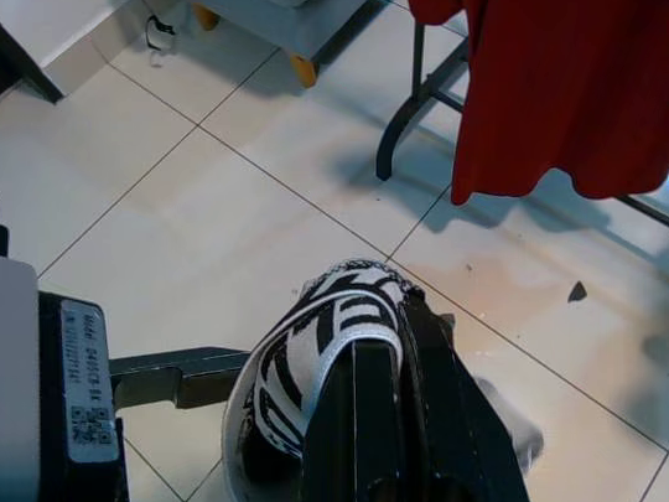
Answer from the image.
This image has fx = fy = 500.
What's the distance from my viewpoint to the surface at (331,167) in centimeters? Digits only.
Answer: 101.2
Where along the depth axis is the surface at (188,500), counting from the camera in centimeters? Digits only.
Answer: 78.4
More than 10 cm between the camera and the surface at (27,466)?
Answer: Nope.
